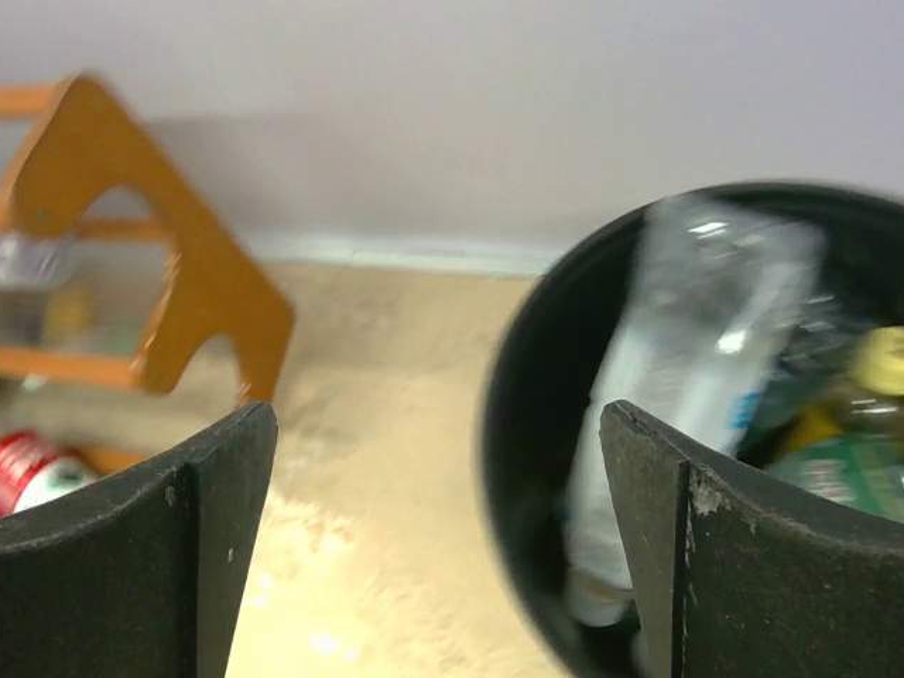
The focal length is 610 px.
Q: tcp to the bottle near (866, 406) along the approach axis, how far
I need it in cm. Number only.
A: 7.5
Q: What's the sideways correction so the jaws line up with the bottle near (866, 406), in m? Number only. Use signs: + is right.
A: +0.201
